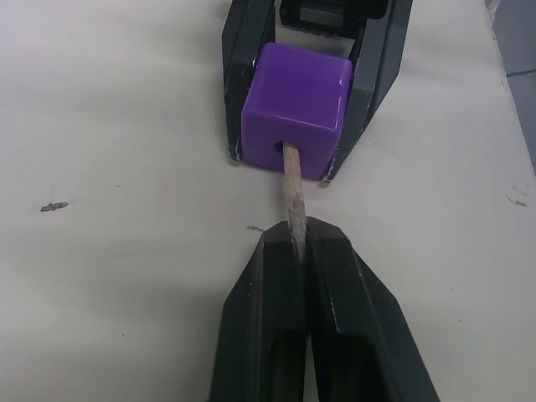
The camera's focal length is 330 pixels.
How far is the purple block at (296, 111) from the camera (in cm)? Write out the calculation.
Actual size ≈ 2.8 cm
Opposite edges: (246, 100), (342, 122)
Size in the image = sqrt((342 - 246)^2 + (122 - 100)^2) = 98 px
Depth = focal length * actual size / size in the image = 330 * 2.8 / 98 = 9.4 cm
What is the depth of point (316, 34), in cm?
13.8
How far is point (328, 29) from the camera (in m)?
0.130
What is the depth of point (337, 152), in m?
0.104
